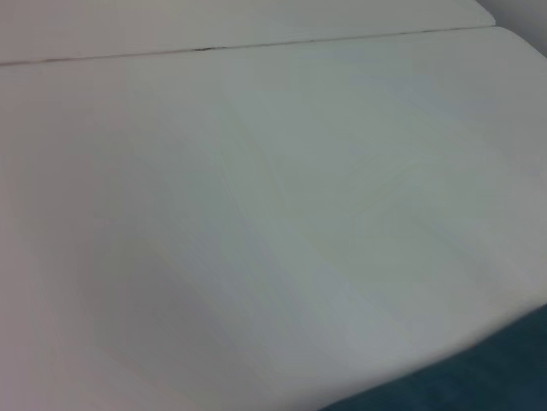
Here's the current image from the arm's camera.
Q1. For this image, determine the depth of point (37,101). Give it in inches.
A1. around 13.0 in

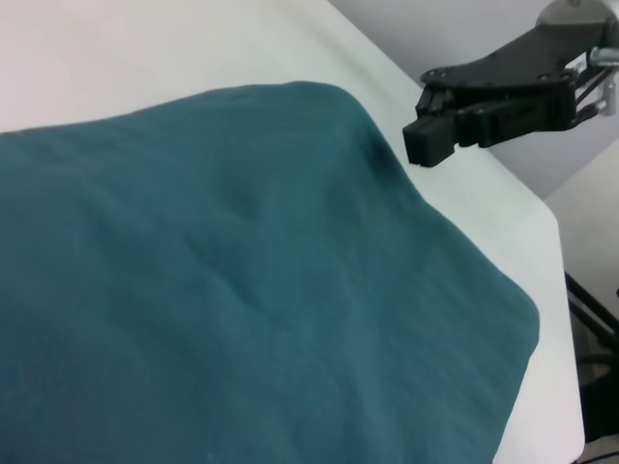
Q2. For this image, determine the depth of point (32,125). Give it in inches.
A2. around 10.1 in

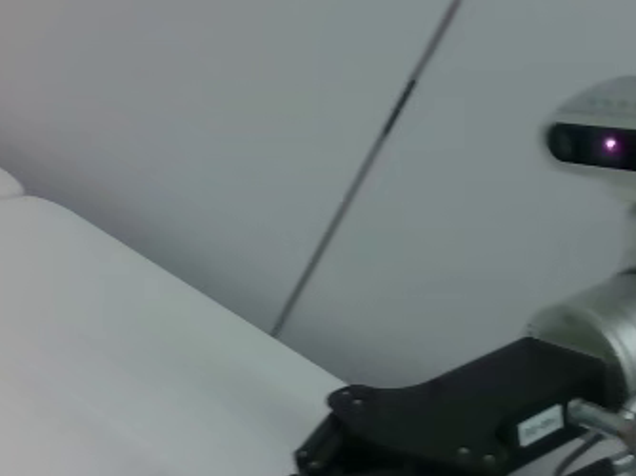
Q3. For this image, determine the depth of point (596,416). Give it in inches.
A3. around 17.5 in

